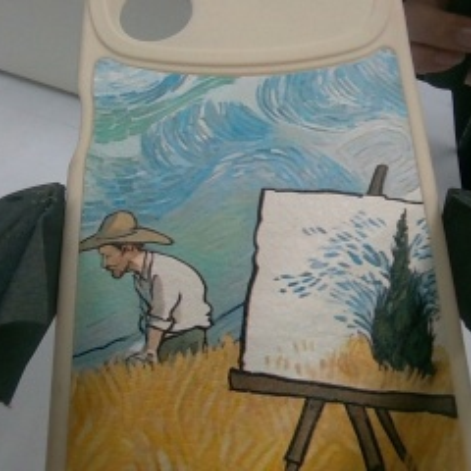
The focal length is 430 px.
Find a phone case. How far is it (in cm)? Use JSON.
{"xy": [261, 354], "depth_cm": 7.9}
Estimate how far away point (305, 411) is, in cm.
7.7
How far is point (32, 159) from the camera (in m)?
0.263
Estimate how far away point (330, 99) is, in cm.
9.5
